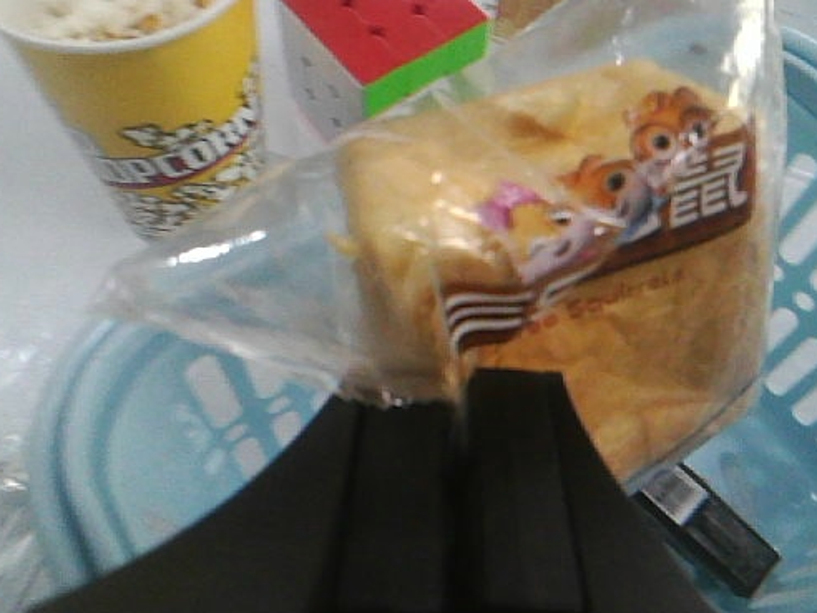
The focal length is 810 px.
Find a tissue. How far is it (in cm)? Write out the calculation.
Location: (713, 525)
Endpoints: (688, 552), (731, 508)
Apparent span = √((731 - 688)² + (552 - 508)²) = 62 px
True span ≈ 2.6 cm
Distance from the camera = focal length × true span / apparent span = 810 × 2.6 / 62 = 34.0 cm
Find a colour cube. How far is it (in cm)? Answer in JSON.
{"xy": [381, 30], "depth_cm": 45.7}
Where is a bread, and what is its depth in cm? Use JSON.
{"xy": [588, 263], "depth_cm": 11.8}
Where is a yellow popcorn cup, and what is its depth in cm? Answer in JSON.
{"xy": [132, 47], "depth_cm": 32.8}
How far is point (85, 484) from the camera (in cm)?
22.4
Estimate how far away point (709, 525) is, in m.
0.34
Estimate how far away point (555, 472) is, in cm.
8.9
